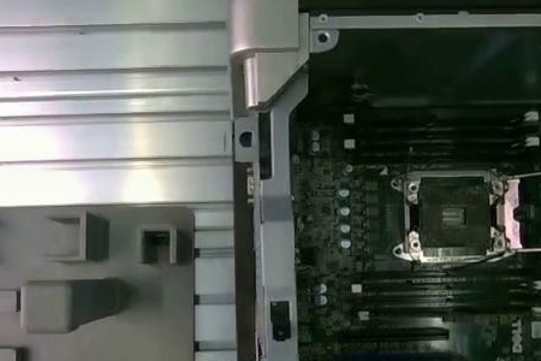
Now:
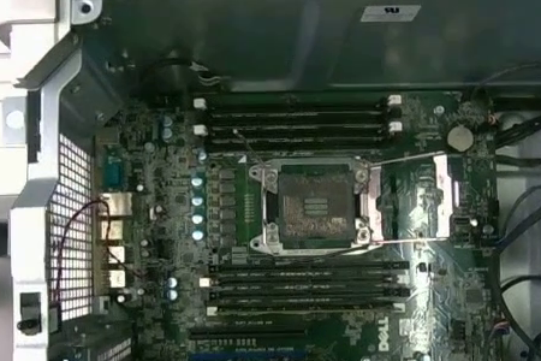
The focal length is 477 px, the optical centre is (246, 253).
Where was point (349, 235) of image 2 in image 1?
[484, 243]
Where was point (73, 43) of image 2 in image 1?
[303, 69]
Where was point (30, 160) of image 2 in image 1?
[262, 177]
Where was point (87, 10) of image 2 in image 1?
[324, 39]
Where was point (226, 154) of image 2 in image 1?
[368, 166]
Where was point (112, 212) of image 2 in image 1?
hidden
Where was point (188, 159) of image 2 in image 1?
[332, 171]
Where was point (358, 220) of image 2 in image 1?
[494, 229]
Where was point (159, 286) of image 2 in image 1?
[306, 292]
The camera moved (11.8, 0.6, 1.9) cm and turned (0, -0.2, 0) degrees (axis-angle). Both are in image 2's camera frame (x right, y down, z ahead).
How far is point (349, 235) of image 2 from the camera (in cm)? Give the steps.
Same point in image 1: (484, 243)
Lens distortion: small
Without the rotation = (484, 243) rotated by (0, 0.2, 0) degrees = (486, 243)
Shift in x = 486 − 349 = 137 px
Pixels from centre = 486 − 246 = 240 px
Depth = (focal length × move right − pixels from centre × move ahead) / shift = (477 × 11.8 − 240 × 1.9) / 137 = (5628.6 − 456) / 137 = 5172.6 / 137 = 37.8 cm
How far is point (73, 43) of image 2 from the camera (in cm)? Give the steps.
Same point in image 1: (303, 69)
Lens distortion: small
Without the rotation = (303, 69) rotated by (0, 0.2, 0) degrees = (305, 69)
Shift in x = 305 − 73 = 232 px
Pixels from centre = 305 − 246 = 59 px
Depth = (focal length × move right − pixels from centre × move ahead) / shift = (477 × 11.8 − 59 × 1.9) / 232 = (5628.6 − 112.1) / 232 = 5516.5 / 232 = 23.8 cm
